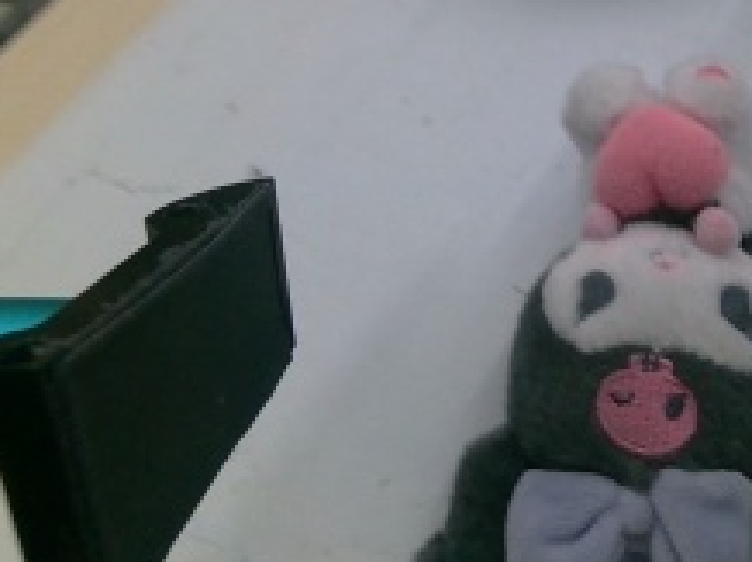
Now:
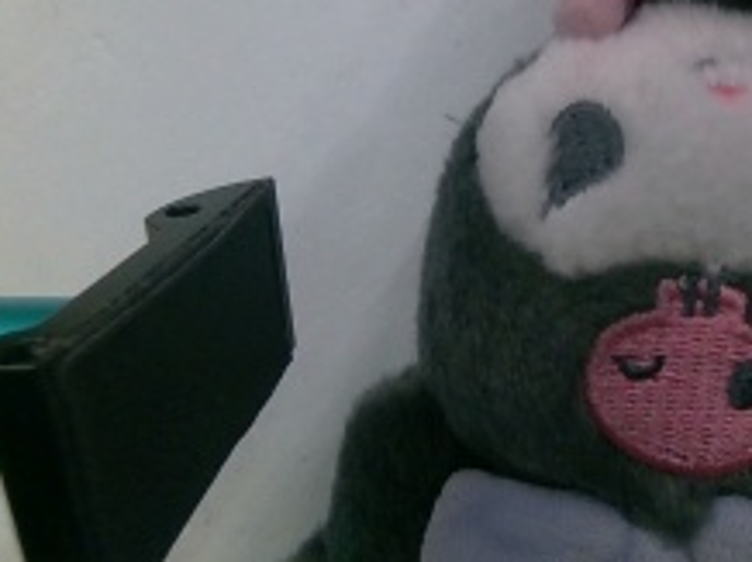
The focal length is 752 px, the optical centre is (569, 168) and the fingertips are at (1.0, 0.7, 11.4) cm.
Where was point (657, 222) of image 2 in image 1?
[629, 326]
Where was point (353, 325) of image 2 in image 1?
[456, 415]
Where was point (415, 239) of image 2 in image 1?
[498, 357]
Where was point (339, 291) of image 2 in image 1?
[445, 393]
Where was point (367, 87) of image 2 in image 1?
[462, 268]
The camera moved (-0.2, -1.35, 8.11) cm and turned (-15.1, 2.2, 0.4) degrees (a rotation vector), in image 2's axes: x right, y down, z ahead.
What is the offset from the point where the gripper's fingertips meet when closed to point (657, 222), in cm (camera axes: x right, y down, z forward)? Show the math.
Same point in image 1: (629, 326)
Lens distortion: small
Without the rotation = (629, 326) rotated by (15.1, -2.2, -0.4) degrees = (599, 125)
Disparity in y = 125 − 222 = -97 px
Pixels from centre = 125 − 168 = -43 px
Depth = (focal length × move down − pixels from centre × move ahead) ÷ disparity = (752 × (-1.35) − (-43) × 8.11) ÷ (-97) = (-1015.2 − (-348.73)) ÷ (-97) = -666.47 ÷ (-97) = 6.9 cm
Right of the camera = (x − centre x) × depth ÷ focal length = (657 − 569) × 6.9 ÷ 752 = 0.8 cm
Down from the camera = (y − centre y) × depth ÷ focal length = (222 − 168) × 6.9 ÷ 752 = 0.5 cm
From the fingertips = (right, down, depth) − fingertips = (0.8, 0.5, 6.9) − (1.0, 0.7, 11.4) = (-0.2, -0.2, -4.5) cm
If I closed now, would that point be between the fingertips? maybe
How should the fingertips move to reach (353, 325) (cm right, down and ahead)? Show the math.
Same point in image 1: (456, 415)
Lens distortion: small
Without the rotation = (456, 415) rotated by (15.1, -2.2, -0.4) degrees = (433, 210)
Disparity in y = 210 − 325 = -115 px
Pixels from centre = 210 − 168 = 42 px
Depth = (focal length × move down − pixels from centre × move ahead) ÷ disparity = (752 × (-1.35) − 42 × 8.11) ÷ (-115) = (-1015.2 − 340.62) ÷ (-115) = -1355.82 ÷ (-115) = 11.8 cm
Right of the camera = (x − centre x) × depth ÷ focal length = (353 − 569) × 11.8 ÷ 752 = -3.4 cm
Down from the camera = (y − centre y) × depth ÷ focal length = (325 − 168) × 11.8 ÷ 752 = 2.5 cm
From the fingertips = (right, down, depth) − fingertips = (-3.4, 2.5, 11.8) − (1.0, 0.7, 11.4) = (-4.4, 1.8, 0.4) cm
If I closed now, would that point be between the fingertips? maybe
